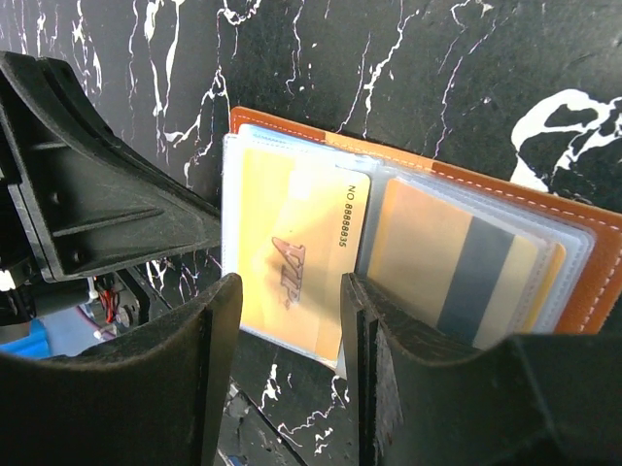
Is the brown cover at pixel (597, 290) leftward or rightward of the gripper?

right

